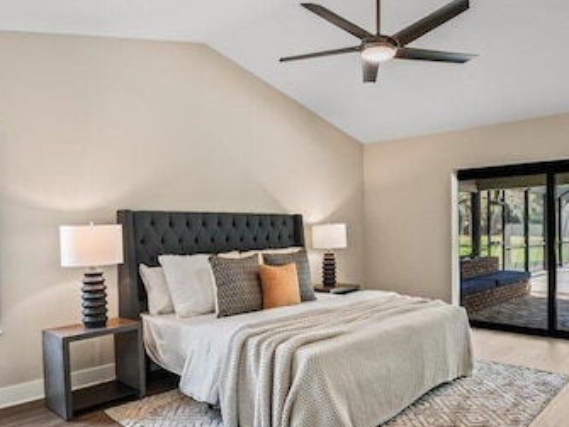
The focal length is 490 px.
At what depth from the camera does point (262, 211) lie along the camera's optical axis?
17.9 feet

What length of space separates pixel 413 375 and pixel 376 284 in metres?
3.43

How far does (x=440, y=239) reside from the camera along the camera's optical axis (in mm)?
6007

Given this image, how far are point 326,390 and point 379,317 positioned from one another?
100 centimetres

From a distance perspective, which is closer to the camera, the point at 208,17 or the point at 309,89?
the point at 208,17

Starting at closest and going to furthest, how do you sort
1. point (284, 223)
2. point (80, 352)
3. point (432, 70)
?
1. point (80, 352)
2. point (432, 70)
3. point (284, 223)

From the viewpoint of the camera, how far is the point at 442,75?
4.75 m

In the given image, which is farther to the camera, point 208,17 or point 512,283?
point 512,283

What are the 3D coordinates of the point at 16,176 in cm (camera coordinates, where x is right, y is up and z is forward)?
(-198, 27, 377)

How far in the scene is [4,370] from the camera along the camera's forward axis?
367 cm

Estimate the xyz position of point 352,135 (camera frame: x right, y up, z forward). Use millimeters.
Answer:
(940, 1046, 6580)

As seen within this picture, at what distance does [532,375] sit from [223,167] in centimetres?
344

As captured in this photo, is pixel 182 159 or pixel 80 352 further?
pixel 182 159

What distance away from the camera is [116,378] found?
4.13 meters

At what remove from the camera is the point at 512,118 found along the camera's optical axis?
5.35 m

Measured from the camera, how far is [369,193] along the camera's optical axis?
22.2 feet

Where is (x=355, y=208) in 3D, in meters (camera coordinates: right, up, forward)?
(1.00, 0.06, 6.68)

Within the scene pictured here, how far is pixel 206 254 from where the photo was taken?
15.4 ft

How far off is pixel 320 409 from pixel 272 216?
301cm

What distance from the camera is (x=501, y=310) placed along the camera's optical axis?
584 centimetres

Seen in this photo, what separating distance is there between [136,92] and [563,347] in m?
4.81

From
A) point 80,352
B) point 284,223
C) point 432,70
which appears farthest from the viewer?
point 284,223

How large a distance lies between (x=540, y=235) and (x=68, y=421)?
4969 mm
